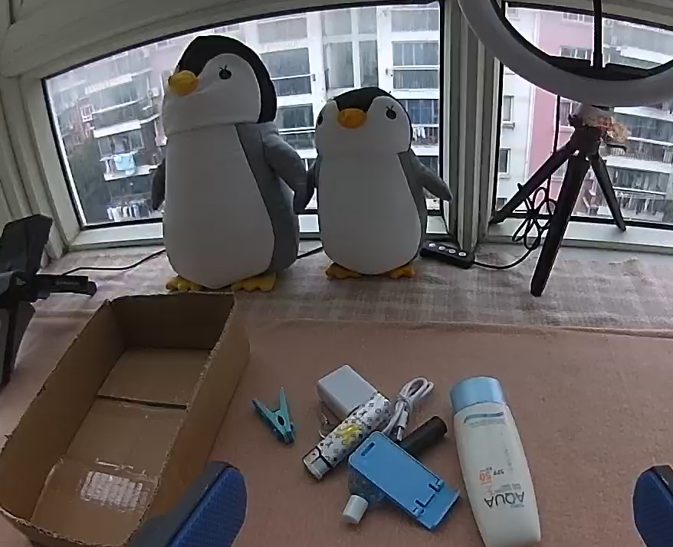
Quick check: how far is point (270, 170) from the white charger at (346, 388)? 28.2 cm.
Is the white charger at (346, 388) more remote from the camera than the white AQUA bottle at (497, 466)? Yep.
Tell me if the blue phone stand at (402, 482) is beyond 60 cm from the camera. Nope.
